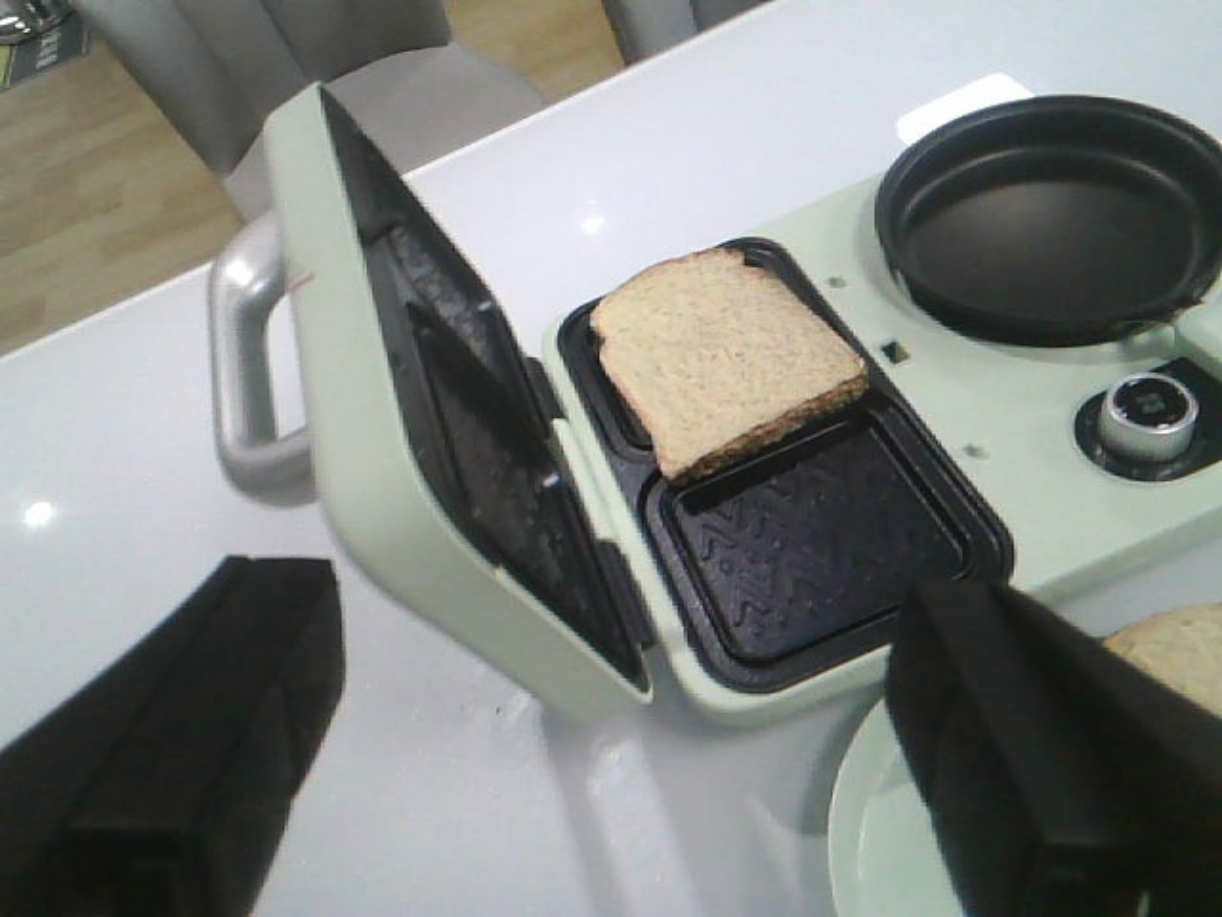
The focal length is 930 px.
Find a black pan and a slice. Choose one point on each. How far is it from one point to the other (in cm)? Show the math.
Black pan: pixel (1051, 220), depth ≈ 47.9 cm
Slice: pixel (718, 358), depth ≈ 45.9 cm
Offset across the image ≈ 18.5 cm
Depth offset = 47.9 − 45.9 = 2.0 cm
Total distance = √(offset across the image² + depth offset²) = √(18.5² + 2.0²) = 18.6 cm
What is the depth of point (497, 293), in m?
0.644
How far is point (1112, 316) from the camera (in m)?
0.406
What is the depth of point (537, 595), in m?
0.275
